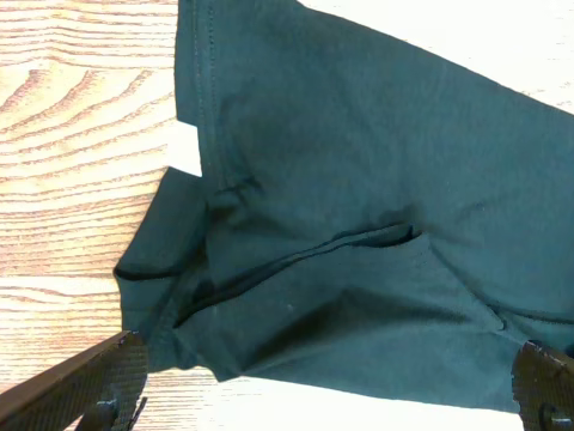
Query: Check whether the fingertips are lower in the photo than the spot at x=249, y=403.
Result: No.
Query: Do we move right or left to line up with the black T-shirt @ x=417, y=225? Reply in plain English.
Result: The lateral correction needed for the black T-shirt is to the right.
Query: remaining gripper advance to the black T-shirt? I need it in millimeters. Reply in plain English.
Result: The black T-shirt lies ahead of the gripper tips, along the gripper axis, by 143mm.
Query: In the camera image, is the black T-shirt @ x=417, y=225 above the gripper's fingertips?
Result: Yes.
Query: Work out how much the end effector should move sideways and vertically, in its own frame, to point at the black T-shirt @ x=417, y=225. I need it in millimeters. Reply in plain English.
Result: The sideways and vertical offset from the gripper's axis to the black T-shirt @ x=417, y=225 is 53mm right and 39mm down.
